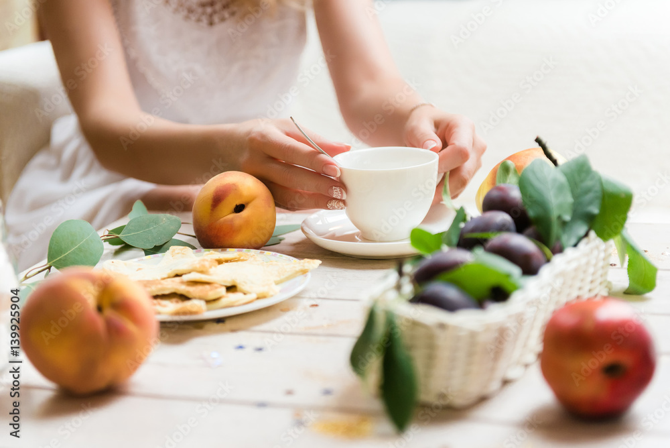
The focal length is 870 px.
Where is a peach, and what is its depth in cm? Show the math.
Pixel: (88, 328)
Opposite edges: (19, 335), (157, 323)
Span in pixels = sqrt((157 - 19)**2 + (335 - 323)**2) = 139 px
Real span ~ 9.3 cm
Depth = focal length * real span / span in pixels = 870 * 9.3 / 139 = 58.2 cm
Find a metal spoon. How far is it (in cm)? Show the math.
Pixel: (309, 139)
Opposite edges: (289, 117), (333, 159)
Span in pixels = sqrt((333 - 289)**2 + (159 - 117)**2) = 61 px
Real span ~ 6.1 cm
Depth = focal length * real span / span in pixels = 870 * 6.1 / 61 = 87.0 cm
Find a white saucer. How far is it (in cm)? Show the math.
Pixel: (360, 247)
Opposite edges: (306, 236), (448, 227)
Span in pixels = sqrt((448 - 306)**2 + (236 - 227)**2) = 142 px
Real span ~ 14.3 cm
Depth = focal length * real span / span in pixels = 870 * 14.3 / 142 = 87.6 cm
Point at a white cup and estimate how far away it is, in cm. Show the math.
Pixel: (388, 189)
Opposite edges: (354, 224), (425, 150)
Span in pixels = sqrt((425 - 354)**2 + (224 - 150)**2) = 103 px
Real span ~ 9.7 cm
Depth = focal length * real span / span in pixels = 870 * 9.7 / 103 = 81.9 cm
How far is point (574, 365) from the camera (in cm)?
55.9
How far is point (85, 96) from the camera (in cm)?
116.6
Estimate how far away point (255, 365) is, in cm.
63.7
